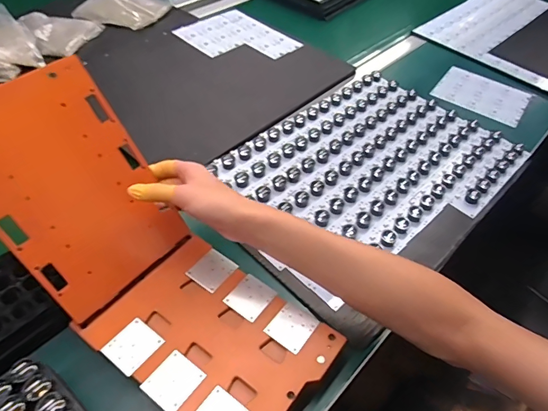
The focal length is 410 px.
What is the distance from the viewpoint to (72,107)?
43.9 cm

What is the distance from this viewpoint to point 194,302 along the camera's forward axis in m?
0.480

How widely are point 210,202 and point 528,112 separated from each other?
725 millimetres

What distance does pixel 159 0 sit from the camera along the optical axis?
39.07 inches

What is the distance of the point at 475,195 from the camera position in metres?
0.620

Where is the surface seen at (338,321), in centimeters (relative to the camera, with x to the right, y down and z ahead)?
(7.9, 14.2, 50.5)

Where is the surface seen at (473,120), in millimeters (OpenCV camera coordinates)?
(367, -157, 744)

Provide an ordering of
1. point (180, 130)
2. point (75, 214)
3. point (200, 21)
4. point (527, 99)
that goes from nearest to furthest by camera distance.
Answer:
point (75, 214)
point (180, 130)
point (527, 99)
point (200, 21)

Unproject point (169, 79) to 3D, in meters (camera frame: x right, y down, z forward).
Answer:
(-0.194, -0.235, 0.786)

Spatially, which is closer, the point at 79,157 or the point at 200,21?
the point at 79,157

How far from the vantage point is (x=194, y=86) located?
787mm

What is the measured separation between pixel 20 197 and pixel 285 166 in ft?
1.200

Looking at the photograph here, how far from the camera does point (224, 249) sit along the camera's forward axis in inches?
21.50

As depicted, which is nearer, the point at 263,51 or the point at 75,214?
the point at 75,214

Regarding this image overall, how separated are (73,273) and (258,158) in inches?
12.83

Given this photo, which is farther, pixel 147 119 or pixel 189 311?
pixel 147 119

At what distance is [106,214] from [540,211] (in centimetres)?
107.6

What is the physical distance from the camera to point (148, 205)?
498 millimetres

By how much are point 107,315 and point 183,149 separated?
0.290 meters

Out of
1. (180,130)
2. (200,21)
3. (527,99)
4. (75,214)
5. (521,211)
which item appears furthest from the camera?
(521,211)

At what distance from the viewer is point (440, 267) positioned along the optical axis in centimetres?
55.8

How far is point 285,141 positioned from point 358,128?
0.133 m

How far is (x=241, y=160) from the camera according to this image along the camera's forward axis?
666mm
